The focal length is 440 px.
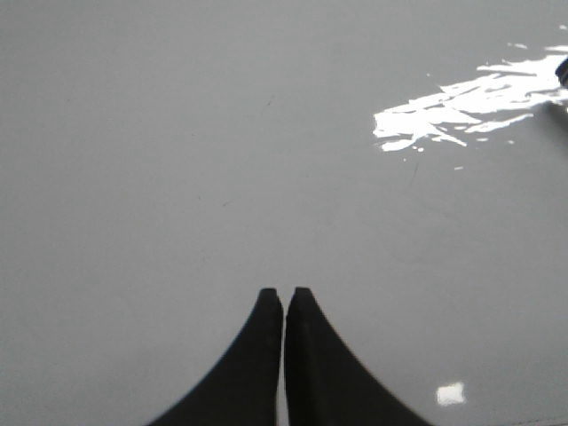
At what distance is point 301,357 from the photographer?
0.270 feet

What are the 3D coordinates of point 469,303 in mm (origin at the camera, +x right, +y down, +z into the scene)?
(90, 52, 214)

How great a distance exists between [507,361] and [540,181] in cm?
9.1

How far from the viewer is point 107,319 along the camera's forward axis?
25.6 cm

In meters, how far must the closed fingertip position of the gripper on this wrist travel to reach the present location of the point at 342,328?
0.12

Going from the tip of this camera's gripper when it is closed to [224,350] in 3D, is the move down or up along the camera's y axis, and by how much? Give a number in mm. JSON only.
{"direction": "down", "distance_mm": 50}

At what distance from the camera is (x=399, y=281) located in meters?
0.23

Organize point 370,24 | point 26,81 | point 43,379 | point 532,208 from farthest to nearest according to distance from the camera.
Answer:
1. point 26,81
2. point 370,24
3. point 43,379
4. point 532,208

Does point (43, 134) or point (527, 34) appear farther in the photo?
point (43, 134)

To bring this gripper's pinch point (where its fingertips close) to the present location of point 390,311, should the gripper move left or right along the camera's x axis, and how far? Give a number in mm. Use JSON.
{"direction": "right", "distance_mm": 54}

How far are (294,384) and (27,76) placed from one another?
349 mm

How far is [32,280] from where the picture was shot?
276mm

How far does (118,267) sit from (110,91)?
0.13m

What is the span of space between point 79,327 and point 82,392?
36 mm

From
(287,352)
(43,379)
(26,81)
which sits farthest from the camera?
(26,81)

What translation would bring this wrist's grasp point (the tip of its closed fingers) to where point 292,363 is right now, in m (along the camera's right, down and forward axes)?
(0.002, 0.003, -0.023)

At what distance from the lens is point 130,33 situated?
33.3cm

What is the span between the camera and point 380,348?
217mm

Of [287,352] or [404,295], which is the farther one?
[404,295]

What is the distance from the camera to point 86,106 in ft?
1.04

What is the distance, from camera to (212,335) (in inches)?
9.40

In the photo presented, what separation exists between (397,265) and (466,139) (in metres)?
0.08

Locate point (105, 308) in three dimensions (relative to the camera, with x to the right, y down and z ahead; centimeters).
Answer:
(-10.5, 6.6, 25.9)

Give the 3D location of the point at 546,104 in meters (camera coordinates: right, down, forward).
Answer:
(0.140, -0.049, 0.237)

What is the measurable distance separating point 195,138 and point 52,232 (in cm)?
11.0

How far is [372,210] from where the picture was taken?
241 millimetres

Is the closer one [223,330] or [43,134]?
[223,330]
